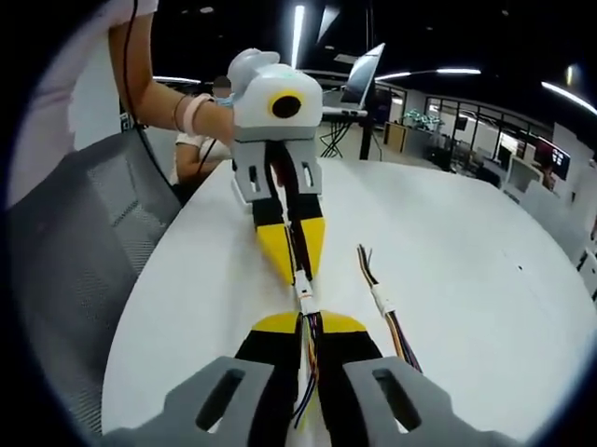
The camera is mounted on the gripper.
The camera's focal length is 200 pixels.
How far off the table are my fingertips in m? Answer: 0.038 meters
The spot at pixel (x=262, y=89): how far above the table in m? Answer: 0.168 meters
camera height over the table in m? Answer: 0.155 meters
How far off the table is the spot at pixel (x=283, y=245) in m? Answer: 0.058 meters
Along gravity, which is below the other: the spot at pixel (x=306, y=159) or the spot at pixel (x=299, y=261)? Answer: The spot at pixel (x=299, y=261)
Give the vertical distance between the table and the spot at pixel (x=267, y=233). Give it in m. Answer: 0.065 meters
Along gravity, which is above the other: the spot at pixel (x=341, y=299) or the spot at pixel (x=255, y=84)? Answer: The spot at pixel (x=255, y=84)
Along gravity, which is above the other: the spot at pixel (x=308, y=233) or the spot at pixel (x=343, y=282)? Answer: The spot at pixel (x=308, y=233)
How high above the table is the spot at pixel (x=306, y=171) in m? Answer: 0.095 meters
